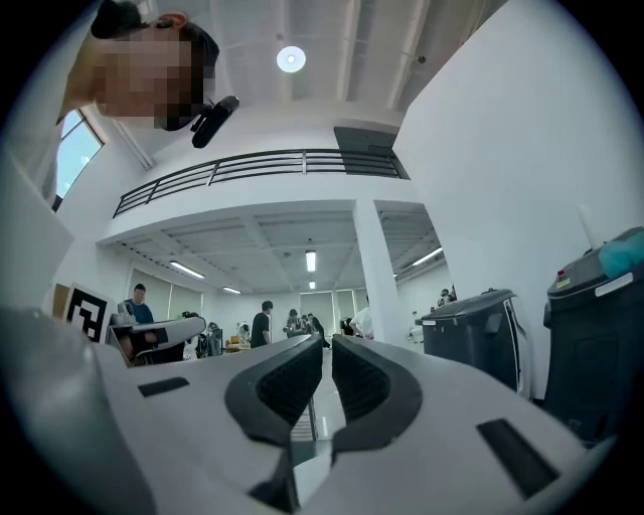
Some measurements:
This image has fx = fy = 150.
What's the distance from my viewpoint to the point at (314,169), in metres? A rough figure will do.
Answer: 2.09 metres
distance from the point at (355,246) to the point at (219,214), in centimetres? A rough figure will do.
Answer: 262 centimetres
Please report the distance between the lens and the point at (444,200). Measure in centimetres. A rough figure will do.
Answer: 144 centimetres
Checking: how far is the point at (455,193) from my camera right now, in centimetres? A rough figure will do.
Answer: 127 centimetres
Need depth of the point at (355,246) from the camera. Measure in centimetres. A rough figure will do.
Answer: 332 centimetres
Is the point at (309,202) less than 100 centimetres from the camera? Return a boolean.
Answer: false
